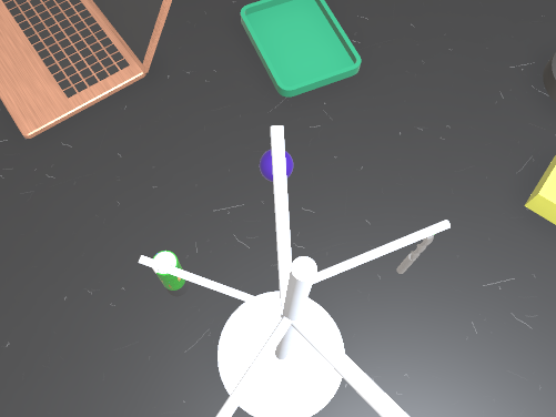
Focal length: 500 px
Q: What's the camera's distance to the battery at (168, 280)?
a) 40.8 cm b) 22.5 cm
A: a
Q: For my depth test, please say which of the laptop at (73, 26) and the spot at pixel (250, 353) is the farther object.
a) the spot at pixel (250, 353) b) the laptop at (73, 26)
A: b
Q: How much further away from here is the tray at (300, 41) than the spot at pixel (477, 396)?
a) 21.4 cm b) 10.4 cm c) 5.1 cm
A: a
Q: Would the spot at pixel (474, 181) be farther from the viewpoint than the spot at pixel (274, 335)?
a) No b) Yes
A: b
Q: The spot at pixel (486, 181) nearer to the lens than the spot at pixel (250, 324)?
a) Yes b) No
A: b
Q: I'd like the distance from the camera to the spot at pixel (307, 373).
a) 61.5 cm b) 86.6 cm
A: a
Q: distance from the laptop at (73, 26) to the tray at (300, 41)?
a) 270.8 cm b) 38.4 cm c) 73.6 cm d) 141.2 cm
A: b
